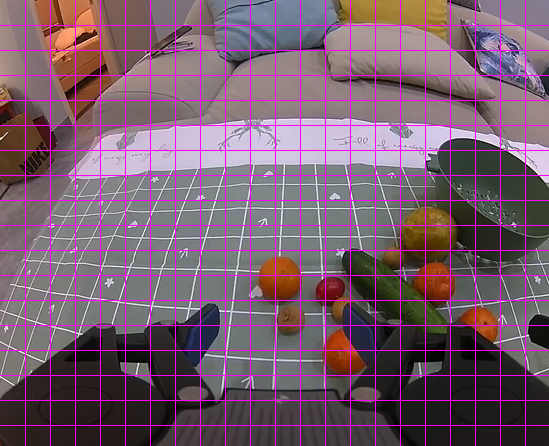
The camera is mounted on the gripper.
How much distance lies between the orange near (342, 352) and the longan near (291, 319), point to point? 6.0cm
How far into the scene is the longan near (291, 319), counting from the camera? 26.7cm
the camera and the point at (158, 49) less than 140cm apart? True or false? true
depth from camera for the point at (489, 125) 59.1cm
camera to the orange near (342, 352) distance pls 23.0cm
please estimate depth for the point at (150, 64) 73.6cm
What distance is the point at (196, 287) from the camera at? 32.2cm
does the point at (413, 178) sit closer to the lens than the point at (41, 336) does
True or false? false
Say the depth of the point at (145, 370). 24.9cm
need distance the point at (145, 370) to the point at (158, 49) 90.5cm
